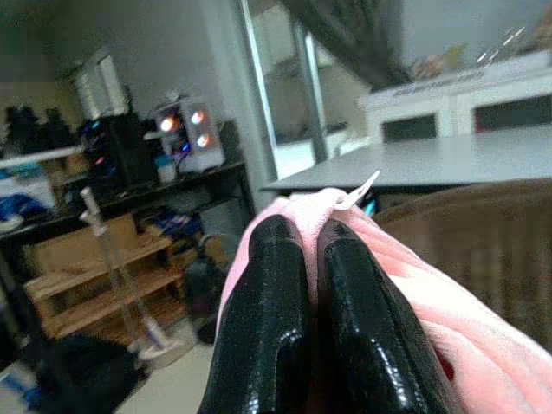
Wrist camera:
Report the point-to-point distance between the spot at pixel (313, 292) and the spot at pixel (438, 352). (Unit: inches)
1.2 inches.
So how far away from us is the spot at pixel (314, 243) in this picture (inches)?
3.4 inches.
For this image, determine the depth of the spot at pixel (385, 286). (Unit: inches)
2.6 inches.
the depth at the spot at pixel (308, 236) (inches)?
3.5 inches.
